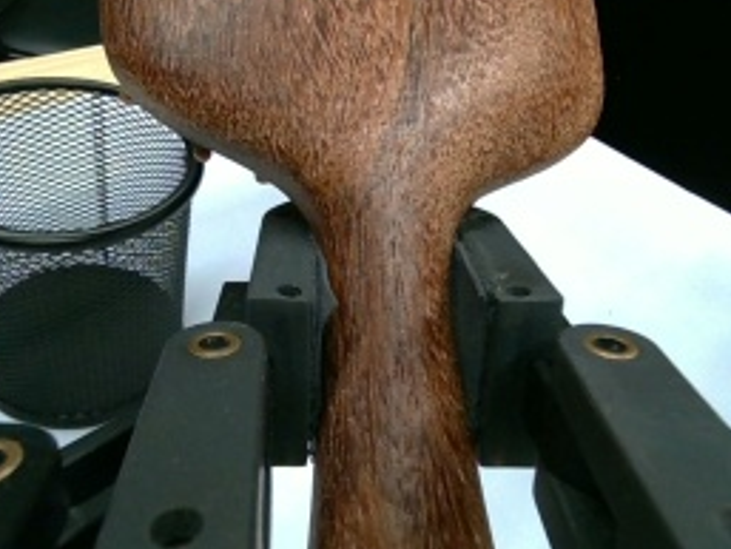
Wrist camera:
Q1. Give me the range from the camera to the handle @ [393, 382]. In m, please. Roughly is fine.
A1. around 0.09 m

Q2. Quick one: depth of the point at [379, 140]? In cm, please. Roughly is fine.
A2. around 9 cm

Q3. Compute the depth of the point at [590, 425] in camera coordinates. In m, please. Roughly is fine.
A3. around 0.07 m

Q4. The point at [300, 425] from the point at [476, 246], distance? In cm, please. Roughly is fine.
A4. around 4 cm

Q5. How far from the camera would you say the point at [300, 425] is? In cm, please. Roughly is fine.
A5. around 8 cm

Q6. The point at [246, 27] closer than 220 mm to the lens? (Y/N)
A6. Y

